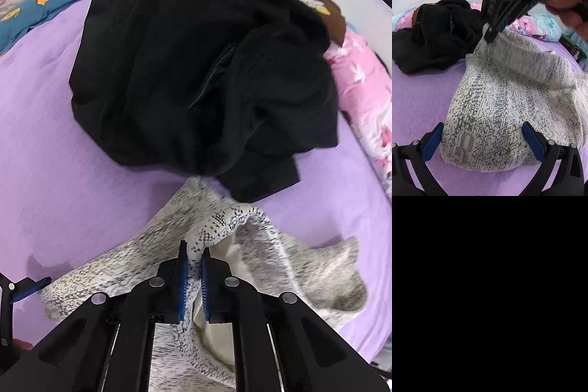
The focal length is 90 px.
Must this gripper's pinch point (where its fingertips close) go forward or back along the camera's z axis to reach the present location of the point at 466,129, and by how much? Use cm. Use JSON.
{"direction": "back", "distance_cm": 3.4}

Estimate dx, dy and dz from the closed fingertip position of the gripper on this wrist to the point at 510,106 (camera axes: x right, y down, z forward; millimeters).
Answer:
(40, -22, 1)

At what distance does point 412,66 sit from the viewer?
0.507 ft

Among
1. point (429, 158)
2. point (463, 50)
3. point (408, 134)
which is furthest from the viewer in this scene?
point (463, 50)

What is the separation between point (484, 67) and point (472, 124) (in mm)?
113

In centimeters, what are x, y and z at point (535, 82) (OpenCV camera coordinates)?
(9.8, -3.2, 18.1)

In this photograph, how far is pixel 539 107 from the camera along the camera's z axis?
0.146m

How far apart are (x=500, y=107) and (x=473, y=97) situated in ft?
0.126

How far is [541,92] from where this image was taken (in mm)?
172

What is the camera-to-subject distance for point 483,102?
0.384ft

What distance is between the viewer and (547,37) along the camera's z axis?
0.567 metres

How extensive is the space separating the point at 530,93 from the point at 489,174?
0.157 meters

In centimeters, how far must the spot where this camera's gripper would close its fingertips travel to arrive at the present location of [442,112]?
7.8

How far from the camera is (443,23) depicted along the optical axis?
0.495 ft

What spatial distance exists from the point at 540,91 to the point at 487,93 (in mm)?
120

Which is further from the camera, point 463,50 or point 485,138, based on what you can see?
point 463,50

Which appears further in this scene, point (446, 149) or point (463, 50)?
point (463, 50)

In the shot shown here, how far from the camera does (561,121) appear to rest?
130 mm

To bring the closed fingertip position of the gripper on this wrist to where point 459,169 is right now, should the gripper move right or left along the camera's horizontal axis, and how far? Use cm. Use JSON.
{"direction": "left", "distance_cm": 3.3}

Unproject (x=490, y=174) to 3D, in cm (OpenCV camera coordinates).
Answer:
(0.4, 11.9, 11.0)

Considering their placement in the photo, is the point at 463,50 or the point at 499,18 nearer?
the point at 499,18

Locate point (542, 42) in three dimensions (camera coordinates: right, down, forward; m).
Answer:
(0.452, -0.461, 0.585)

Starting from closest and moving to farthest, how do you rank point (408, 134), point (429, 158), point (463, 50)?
1. point (429, 158)
2. point (408, 134)
3. point (463, 50)

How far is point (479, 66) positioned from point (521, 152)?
157 millimetres

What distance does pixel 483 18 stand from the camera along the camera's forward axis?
0.230 metres

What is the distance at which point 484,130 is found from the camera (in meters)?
0.098

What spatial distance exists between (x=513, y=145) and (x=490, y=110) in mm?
50
